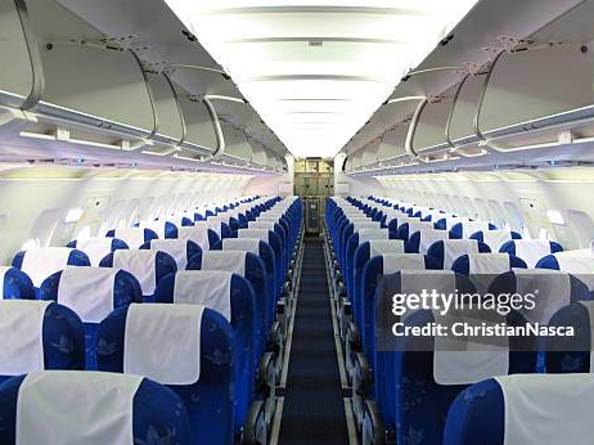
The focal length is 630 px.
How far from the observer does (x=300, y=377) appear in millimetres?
7396

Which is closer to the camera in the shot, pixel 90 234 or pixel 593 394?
pixel 593 394

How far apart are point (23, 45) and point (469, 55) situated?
311 cm

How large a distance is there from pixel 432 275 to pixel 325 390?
2.90 meters

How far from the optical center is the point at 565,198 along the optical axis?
8.35 meters

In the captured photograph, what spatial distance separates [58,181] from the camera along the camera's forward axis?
8.39 meters

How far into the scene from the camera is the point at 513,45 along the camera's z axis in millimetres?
4063

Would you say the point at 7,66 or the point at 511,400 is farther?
the point at 7,66

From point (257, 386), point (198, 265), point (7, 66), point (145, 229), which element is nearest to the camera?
point (7, 66)

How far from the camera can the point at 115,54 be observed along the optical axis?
4281 mm

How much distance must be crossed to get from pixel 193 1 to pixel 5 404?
2.23 metres

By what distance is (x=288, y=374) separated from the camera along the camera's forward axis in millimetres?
7492

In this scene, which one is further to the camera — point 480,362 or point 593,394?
point 480,362

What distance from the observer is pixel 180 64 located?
16.3 ft

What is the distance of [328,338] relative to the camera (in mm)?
9307

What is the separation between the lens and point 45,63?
11.8 ft

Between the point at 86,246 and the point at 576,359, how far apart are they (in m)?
6.28

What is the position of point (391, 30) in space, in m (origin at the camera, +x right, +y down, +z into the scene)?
(0.60, -1.21, 3.96)

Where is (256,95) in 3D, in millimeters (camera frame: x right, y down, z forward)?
(-436, -1366, 6802)

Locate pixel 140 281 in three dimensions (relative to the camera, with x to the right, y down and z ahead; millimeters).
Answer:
(-1469, 550, 5975)

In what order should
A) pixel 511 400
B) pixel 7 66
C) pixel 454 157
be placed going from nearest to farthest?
pixel 511 400 → pixel 7 66 → pixel 454 157

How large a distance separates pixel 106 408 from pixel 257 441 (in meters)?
2.13

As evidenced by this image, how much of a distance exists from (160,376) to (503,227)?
10724 millimetres
